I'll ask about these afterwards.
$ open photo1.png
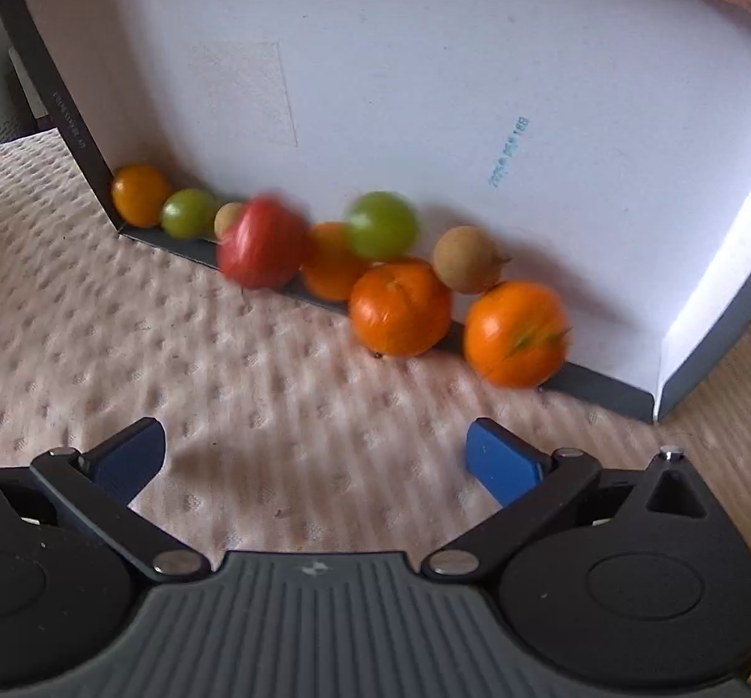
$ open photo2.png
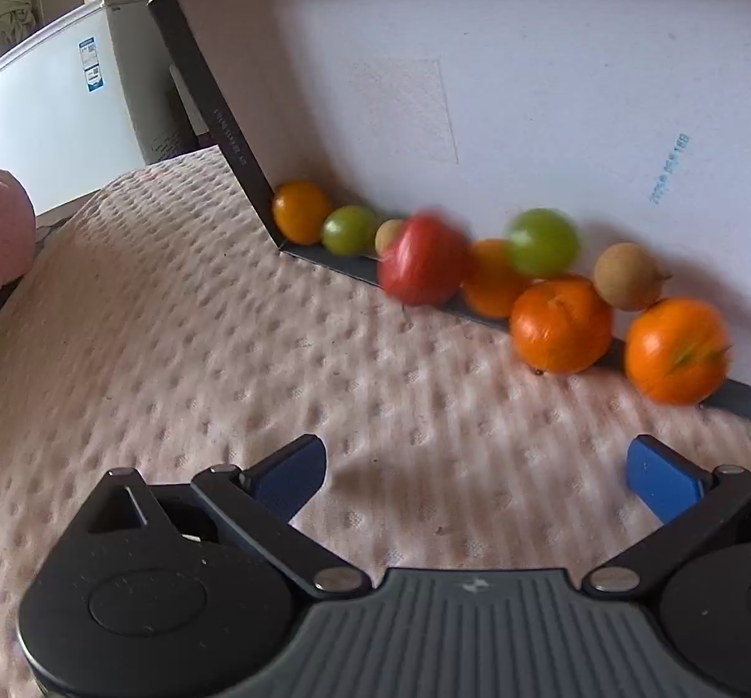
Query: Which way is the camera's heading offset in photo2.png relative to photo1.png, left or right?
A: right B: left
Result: B: left
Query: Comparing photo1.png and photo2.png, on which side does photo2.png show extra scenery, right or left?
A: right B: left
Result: B: left
